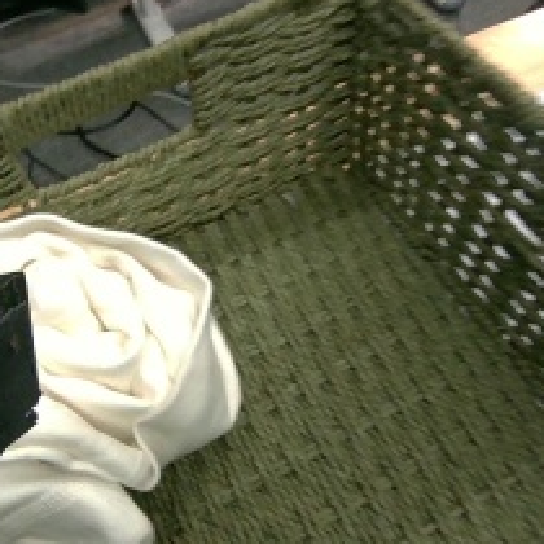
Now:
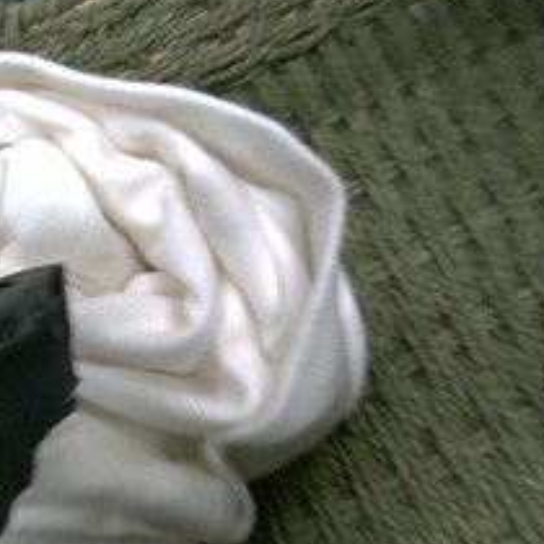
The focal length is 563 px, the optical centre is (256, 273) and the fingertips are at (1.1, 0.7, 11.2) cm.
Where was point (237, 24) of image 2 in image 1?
[170, 202]
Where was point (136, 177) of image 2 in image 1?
[103, 279]
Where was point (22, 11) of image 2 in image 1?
[45, 192]
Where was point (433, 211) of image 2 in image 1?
[289, 313]
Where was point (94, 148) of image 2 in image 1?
[83, 264]
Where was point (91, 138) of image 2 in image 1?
[82, 258]
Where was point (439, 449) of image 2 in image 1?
[284, 456]
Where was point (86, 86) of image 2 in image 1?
[82, 231]
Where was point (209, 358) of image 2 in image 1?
[137, 379]
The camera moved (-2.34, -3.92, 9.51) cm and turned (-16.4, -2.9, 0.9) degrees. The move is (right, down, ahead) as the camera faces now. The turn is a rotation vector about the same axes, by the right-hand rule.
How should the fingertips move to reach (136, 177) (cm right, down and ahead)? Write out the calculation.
In image 1: (103, 279)
Lens distortion: small
With the camera's turn undone = (103, 279) rotated by (16.4, 2.9, -0.9) degrees = (127, 117)
Shift in y = 117 − 177 = -60 px
Pixels from centre = 117 − 273 = -156 px
Depth = (focal length × move down − pixels from centre × move ahead) ÷ shift = (563 × (-3.92) − (-156) × 9.51) ÷ (-60) = (-2206.96 − (-1483.56)) ÷ (-60) = -723.4 ÷ (-60) = 12.1 cm
Right of the camera = (x − centre x) × depth ÷ focal length = (136 − 256) × 12.1 ÷ 563 = -2.6 cm
Down from the camera = (y − centre y) × depth ÷ focal length = (177 − 273) × 12.1 ÷ 563 = -2.1 cm
Offset = (right, down, depth) − fingertips = (-2.6, -2.1, 12.1) − (1.1, 0.7, 11.2) = (-3.7, -2.8, 0.9) cm
Between the fingers? no
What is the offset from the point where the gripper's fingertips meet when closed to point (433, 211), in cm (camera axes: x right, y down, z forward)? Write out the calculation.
In image 1: (289, 313)
Lens distortion: small
With the camera's turn undone = (289, 313) rotated by (16.4, 2.9, -0.9) degrees = (318, 149)
Shift in x = 318 − 433 = -115 px
Pixels from centre = 318 − 256 = 62 px
Depth = (focal length × move right − pixels from centre × move ahead) ÷ shift = (563 × (-2.34) − 62 × 9.51) ÷ (-115) = (-1317.42 − 589.62) ÷ (-115) = -1907.04 ÷ (-115) = 16.6 cm
Right of the camera = (x − centre x) × depth ÷ focal length = (433 − 256) × 16.6 ÷ 563 = 5.2 cm
Down from the camera = (y − centre y) × depth ÷ focal length = (211 − 273) × 16.6 ÷ 563 = -1.8 cm
Offset = (right, down, depth) − fingertips = (5.2, -1.8, 16.6) − (1.1, 0.7, 11.2) = (4.1, -2.5, 5.4) cm
Between the fingers? no
